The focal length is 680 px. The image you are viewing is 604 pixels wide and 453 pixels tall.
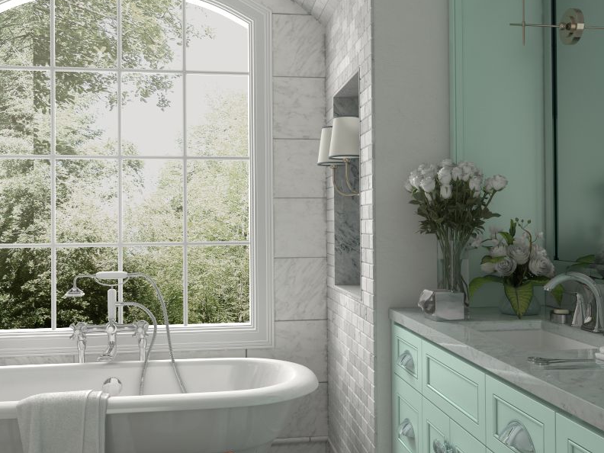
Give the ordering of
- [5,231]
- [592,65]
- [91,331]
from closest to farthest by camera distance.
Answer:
[592,65] → [91,331] → [5,231]

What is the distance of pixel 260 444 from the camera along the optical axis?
3206 mm

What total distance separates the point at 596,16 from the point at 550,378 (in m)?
1.66

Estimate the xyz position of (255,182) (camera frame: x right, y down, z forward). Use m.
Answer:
(-0.28, -0.27, 4.12)

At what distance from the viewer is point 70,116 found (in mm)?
8903

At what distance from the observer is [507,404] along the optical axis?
1.80 meters

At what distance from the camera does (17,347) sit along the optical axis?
3943mm

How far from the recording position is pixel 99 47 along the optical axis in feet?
29.4

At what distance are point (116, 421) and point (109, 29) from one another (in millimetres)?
7118

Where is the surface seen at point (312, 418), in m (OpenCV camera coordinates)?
(0.06, 1.18, 4.17)

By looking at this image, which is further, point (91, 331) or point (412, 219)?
point (91, 331)

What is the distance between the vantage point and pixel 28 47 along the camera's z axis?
8.84m

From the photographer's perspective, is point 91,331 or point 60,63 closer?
point 91,331

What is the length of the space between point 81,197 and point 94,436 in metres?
6.50

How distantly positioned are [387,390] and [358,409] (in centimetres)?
36

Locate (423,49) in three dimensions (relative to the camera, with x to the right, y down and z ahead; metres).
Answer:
(0.55, -0.80, 3.02)

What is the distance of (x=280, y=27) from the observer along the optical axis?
13.6 feet

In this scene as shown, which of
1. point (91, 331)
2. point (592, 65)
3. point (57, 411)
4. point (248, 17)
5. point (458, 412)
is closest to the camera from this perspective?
point (458, 412)

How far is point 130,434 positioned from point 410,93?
77.2 inches

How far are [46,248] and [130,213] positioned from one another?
1.16 meters

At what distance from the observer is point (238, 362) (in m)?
3.81

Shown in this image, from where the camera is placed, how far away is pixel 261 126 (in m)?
4.13

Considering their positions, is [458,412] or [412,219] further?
[412,219]
